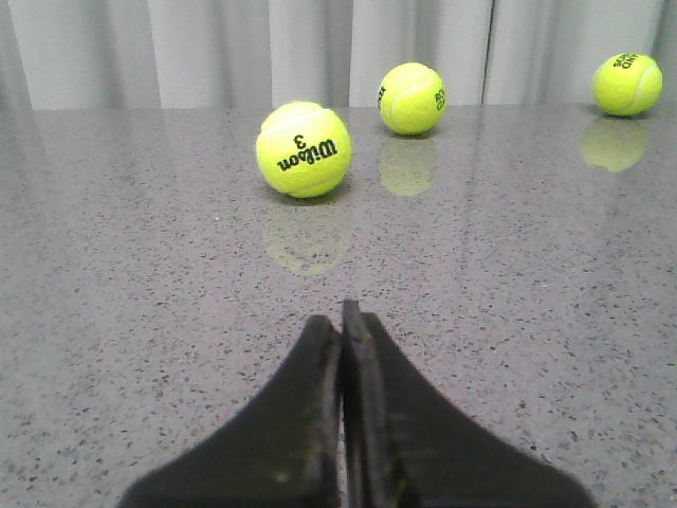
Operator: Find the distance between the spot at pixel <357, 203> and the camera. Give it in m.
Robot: 0.377 metres
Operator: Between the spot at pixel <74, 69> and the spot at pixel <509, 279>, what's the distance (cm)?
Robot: 56.5 centimetres
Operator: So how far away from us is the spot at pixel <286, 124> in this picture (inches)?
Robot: 14.0 inches
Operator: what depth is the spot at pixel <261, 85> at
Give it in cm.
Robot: 63.2 centimetres
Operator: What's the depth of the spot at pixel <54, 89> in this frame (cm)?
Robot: 62.1 centimetres
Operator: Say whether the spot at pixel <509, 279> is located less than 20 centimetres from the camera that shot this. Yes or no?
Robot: no
